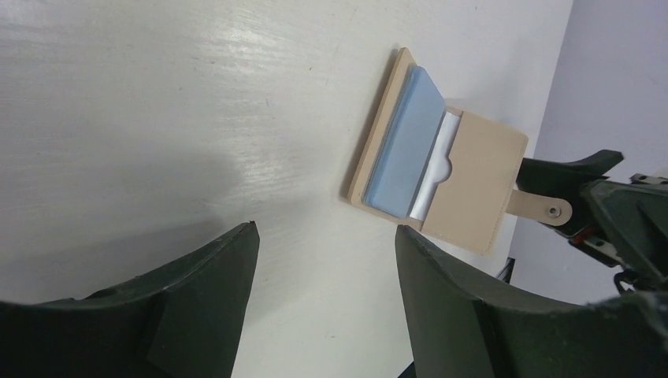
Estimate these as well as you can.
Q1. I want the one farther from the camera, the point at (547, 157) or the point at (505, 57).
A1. the point at (547, 157)

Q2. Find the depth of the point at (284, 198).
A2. 17.7 cm

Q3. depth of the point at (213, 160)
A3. 14.1 cm

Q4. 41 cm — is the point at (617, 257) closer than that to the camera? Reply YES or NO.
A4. YES

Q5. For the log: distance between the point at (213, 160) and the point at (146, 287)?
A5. 7.2 cm

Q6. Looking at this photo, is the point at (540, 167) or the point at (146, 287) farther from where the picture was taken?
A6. the point at (540, 167)

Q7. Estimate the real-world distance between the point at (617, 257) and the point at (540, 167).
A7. 9.6 cm

